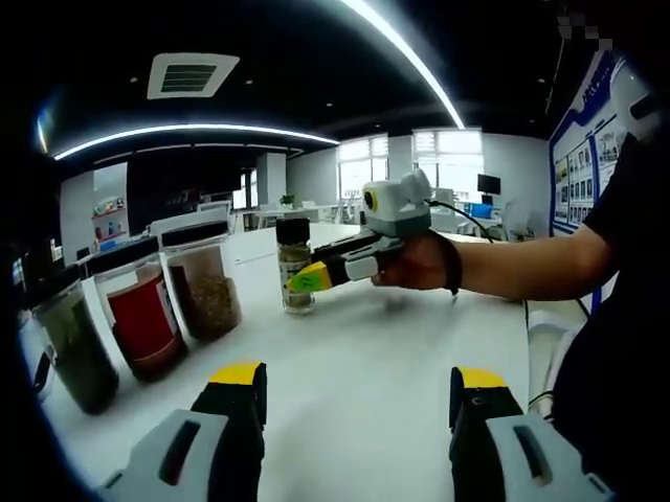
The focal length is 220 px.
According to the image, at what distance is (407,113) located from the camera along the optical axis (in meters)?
3.414

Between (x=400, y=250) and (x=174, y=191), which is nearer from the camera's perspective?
(x=400, y=250)

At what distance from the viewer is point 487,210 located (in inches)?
79.76

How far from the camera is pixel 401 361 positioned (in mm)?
175

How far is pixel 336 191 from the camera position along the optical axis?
224.10 inches

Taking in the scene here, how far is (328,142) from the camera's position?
5.177 meters

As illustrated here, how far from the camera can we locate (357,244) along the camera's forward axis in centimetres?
27.9

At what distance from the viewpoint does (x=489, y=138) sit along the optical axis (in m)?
3.261

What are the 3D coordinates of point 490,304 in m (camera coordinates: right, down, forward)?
(0.191, 0.052, 0.257)

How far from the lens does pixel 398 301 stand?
0.942 feet

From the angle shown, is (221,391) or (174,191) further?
(174,191)

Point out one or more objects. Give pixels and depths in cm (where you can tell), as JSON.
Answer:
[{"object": "dark green-filled jar", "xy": [71, 350]}, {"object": "white bench", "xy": [397, 345], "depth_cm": 19.8}, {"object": "red-filled jar", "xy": [141, 321]}]

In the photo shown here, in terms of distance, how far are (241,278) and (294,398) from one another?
0.309 meters

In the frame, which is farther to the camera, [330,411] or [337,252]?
[337,252]

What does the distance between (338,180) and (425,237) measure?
228.51 inches

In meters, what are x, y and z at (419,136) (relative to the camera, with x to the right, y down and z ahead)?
(1.475, -2.832, 4.037)

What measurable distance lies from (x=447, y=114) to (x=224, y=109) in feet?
12.858
